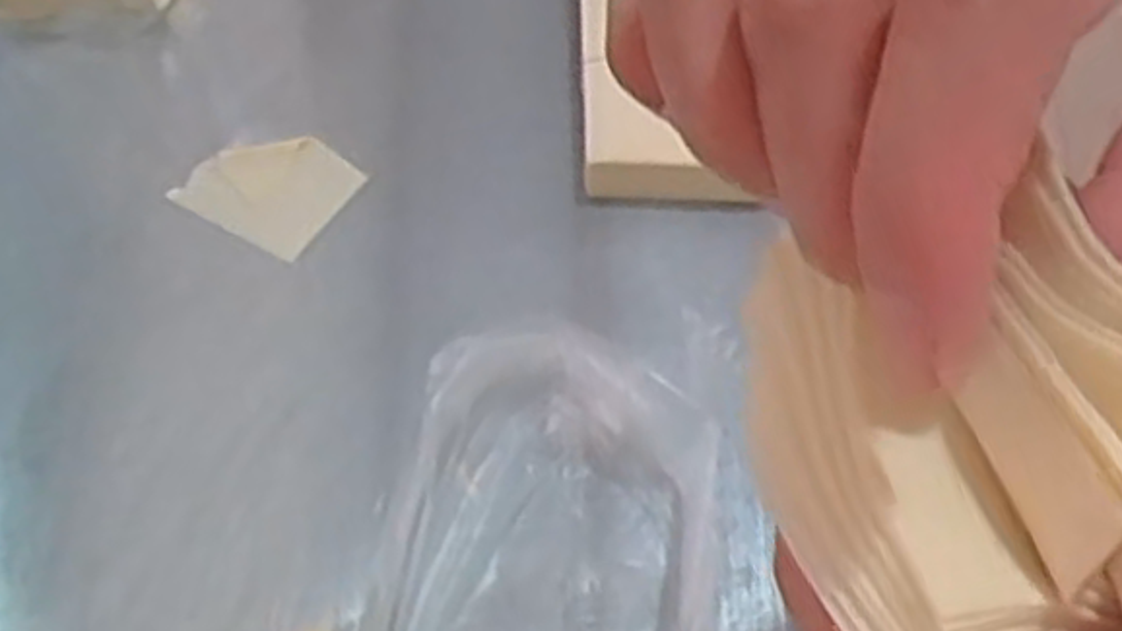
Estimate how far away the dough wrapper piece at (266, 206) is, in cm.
69.0
